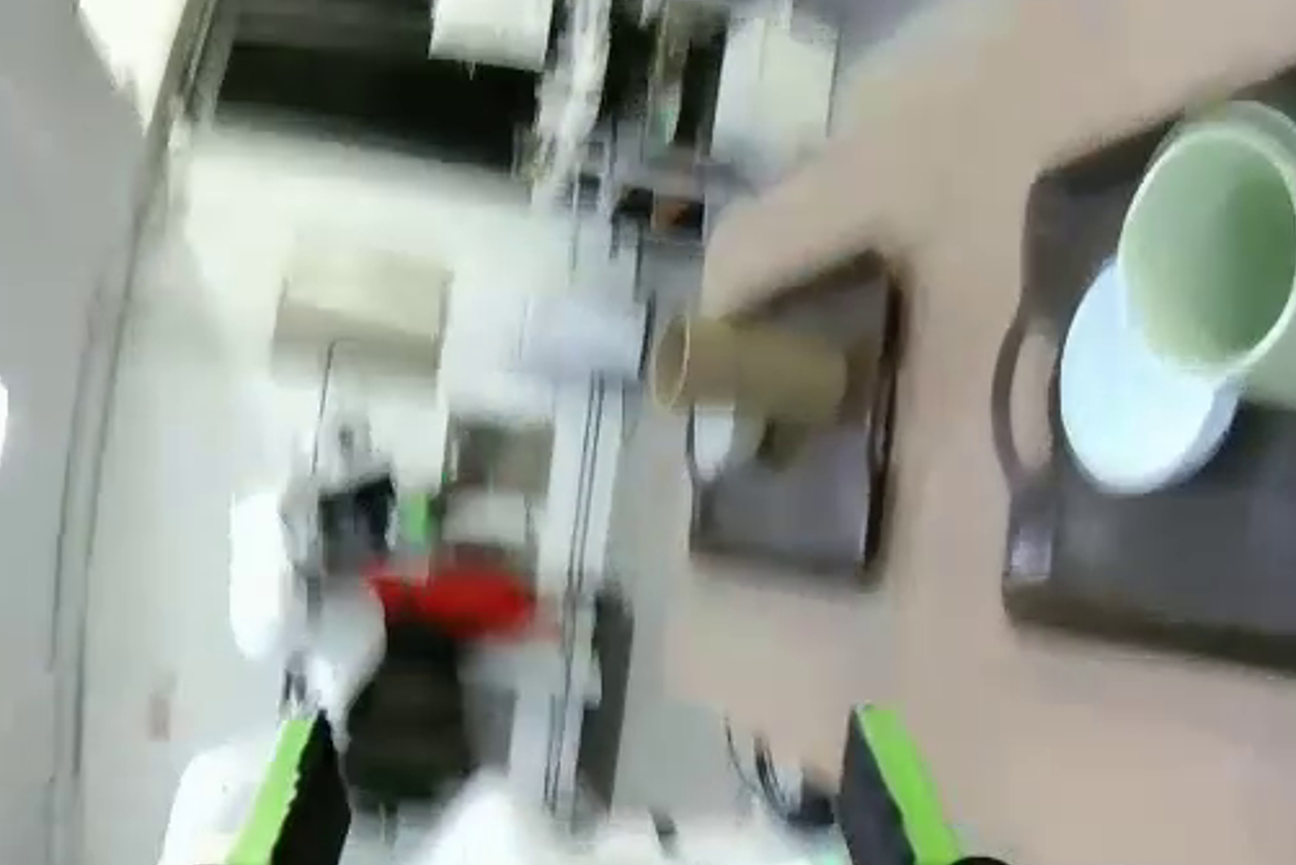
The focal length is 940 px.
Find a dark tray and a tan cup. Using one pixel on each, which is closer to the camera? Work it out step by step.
Dark tray: pixel (1255, 561), depth ≈ 37.1 cm
Tan cup: pixel (780, 375), depth ≈ 77.3 cm
Compare the depths: 37.1 < 77.3
Answer: dark tray
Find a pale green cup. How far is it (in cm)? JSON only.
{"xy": [1250, 251], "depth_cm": 29.0}
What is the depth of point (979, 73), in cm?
64.3
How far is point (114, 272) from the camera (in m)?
3.267
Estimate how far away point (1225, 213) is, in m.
0.282
